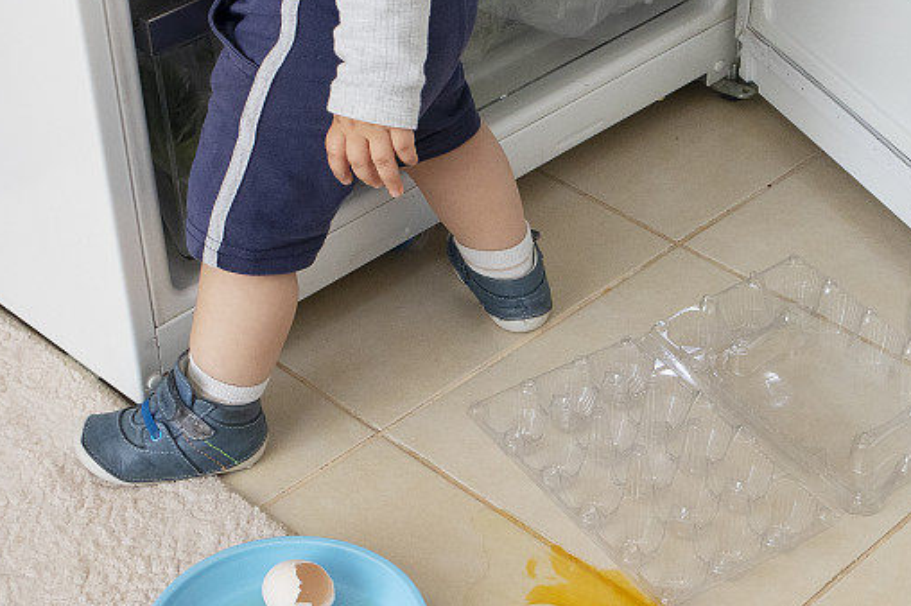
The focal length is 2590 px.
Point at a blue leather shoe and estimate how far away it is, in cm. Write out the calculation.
Location: (173, 436)
Opposite edges: (79, 447), (266, 424)
Size in pixels = √((266 - 79)² + (447 - 424)²) = 188 px
Real size ≈ 13.3 cm
Depth = focal length · real size / size in pixels = 2590 · 13.3 / 188 = 183.2 cm
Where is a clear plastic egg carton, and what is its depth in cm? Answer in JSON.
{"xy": [736, 425], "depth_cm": 190.4}
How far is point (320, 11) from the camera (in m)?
1.697
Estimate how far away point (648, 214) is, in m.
2.132
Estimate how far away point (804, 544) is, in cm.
180.8
